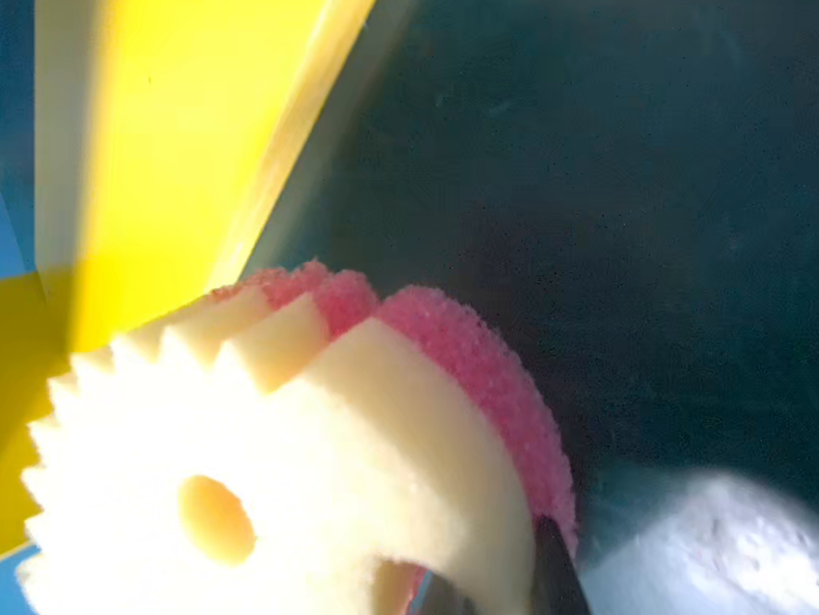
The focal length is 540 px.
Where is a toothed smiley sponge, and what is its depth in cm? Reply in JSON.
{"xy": [306, 436], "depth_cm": 7.4}
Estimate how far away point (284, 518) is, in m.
0.078
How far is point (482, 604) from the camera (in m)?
0.070
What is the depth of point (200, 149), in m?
0.186
